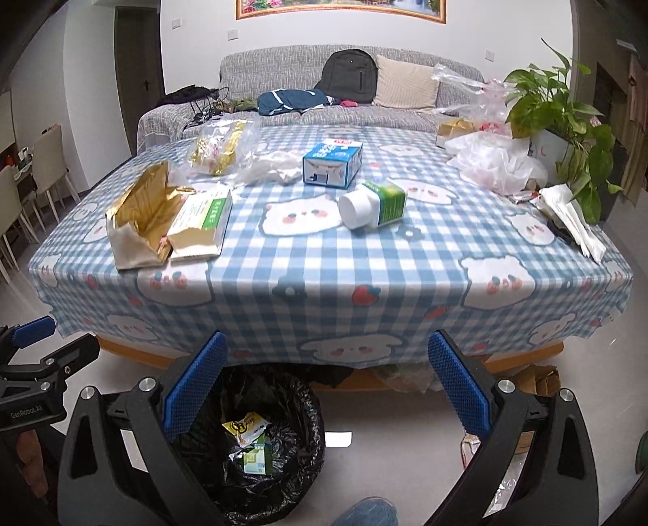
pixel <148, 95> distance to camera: 87.4 in.
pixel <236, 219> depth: 11.0 in.
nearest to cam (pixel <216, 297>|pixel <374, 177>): Pixel <216, 297>.
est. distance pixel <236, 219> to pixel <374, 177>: 8.5 in.
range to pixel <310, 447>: 10.4 in.
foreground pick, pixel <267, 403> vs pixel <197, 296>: Pixel <197, 296>.
